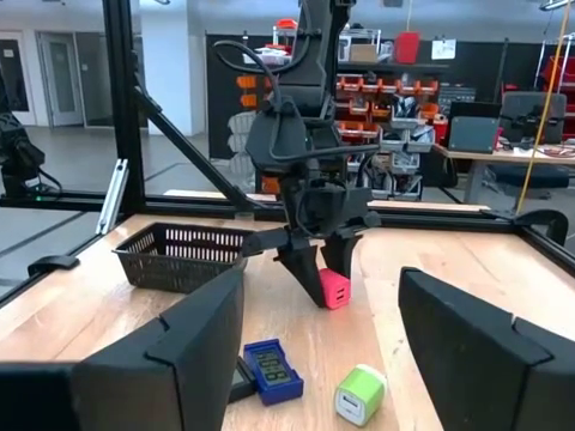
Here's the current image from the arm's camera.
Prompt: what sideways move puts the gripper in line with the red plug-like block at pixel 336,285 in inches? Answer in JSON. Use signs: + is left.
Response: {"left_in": -1.9}

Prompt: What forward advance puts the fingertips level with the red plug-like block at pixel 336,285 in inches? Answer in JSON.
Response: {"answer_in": 11.6}

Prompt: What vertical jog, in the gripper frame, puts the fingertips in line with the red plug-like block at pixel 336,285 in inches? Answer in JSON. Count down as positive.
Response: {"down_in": 6.8}

